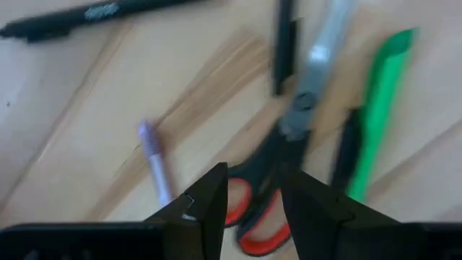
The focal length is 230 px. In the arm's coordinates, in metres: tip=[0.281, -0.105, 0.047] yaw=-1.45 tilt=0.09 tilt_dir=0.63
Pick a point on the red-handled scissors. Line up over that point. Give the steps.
Red-handled scissors: pixel (293, 133)
Where the gripper would land: (251, 137)
Gap right in the image ≈ 0.029 m
Gap up in the image ≈ 0.004 m
Image right, in the arm's axes = (cos(yaw), sin(yaw)) = (cos(-1.45), sin(-1.45)) = (0.121, -0.993)
Image up, in the arm's axes = (-sin(yaw), cos(yaw)) = (0.993, 0.121)
Move = gap right × image right + gap up × image up = 0.029 × (0.121, -0.993) + 0.004 × (0.993, 0.121) = (0.007, -0.028) m
Target = tip + move = (0.281, -0.105) + (0.007, -0.028) = (0.288, -0.133) m
Distance to move = √(0.007² + (-0.028)²) = 0.029 m
Already lined up (within 0.02 m)? 0.029 ≥ 0.02, so no
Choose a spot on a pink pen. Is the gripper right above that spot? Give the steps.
Pink pen: pixel (156, 156)
Where the gripper would land: (251, 137)
Gap right in the image ≈ -0.070 m
Gap up in the image ≈ -0.015 m
Image right, in the arm's axes = (cos(yaw), sin(yaw)) = (cos(-1.45), sin(-1.45)) = (0.121, -0.993)
Image up, in the arm's axes = (-sin(yaw), cos(yaw)) = (0.993, 0.121)
Move = gap right × image right + gap up × image up = -0.070 × (0.121, -0.993) + (-0.015) × (0.993, 0.121) = (-0.023, 0.068) m
Target = tip + move = (0.281, -0.105) + (-0.023, 0.068) = (0.258, -0.037) m
Distance to move = √((-0.023)² + 0.068²) = 0.072 m
Lined up (within 0.02 m)? 0.072 ≥ 0.02, so no
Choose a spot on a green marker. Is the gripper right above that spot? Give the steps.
Green marker: pixel (375, 108)
Where the gripper would land: (251, 137)
Gap right in the image ≈ 0.078 m
Gap up in the image ≈ 0.023 m
Image right, in the arm's axes = (cos(yaw), sin(yaw)) = (cos(-1.45), sin(-1.45)) = (0.121, -0.993)
Image up, in the arm's axes = (-sin(yaw), cos(yaw)) = (0.993, 0.121)
Move = gap right × image right + gap up × image up = 0.078 × (0.121, -0.993) + 0.023 × (0.993, 0.121) = (0.032, -0.075) m
Target = tip + move = (0.281, -0.105) + (0.032, -0.075) = (0.313, -0.180) m
Distance to move = √(0.032² + (-0.075)²) = 0.082 m
Lined up (within 0.02 m)? 0.082 ≥ 0.02, so no
